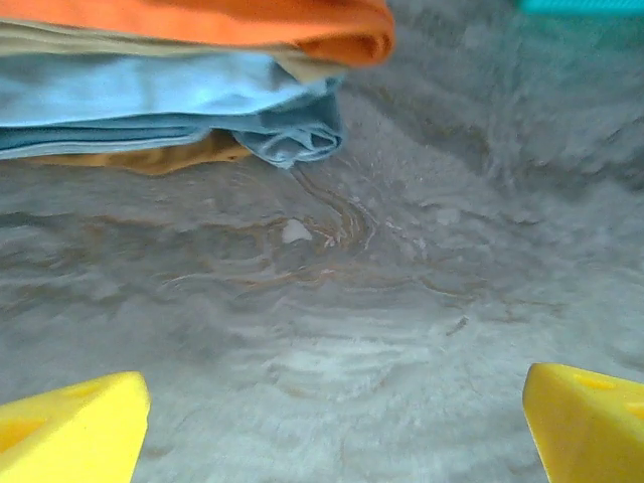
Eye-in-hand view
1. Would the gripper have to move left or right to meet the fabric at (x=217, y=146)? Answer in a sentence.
To line up with the fabric at (x=217, y=146), the gripper must shift left.
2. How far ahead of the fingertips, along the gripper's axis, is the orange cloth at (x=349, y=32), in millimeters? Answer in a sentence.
Ignoring sideways offset, the orange cloth at (x=349, y=32) is ahead of the fingertips along the tool axis by 161 mm.
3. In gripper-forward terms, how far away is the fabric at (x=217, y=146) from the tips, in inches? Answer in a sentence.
The fingertips would come level with the fabric at (x=217, y=146) after a forward move of 8.3 in.
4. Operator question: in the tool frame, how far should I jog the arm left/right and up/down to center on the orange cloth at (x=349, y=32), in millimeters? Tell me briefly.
You'd move 9 mm to the right and 82 mm up.
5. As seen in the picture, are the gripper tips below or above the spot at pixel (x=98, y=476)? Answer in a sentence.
The gripper tips appear above the spot at pixel (x=98, y=476) in the picture.
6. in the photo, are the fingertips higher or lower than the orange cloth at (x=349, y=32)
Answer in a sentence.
The fingertips are lower in the photo.
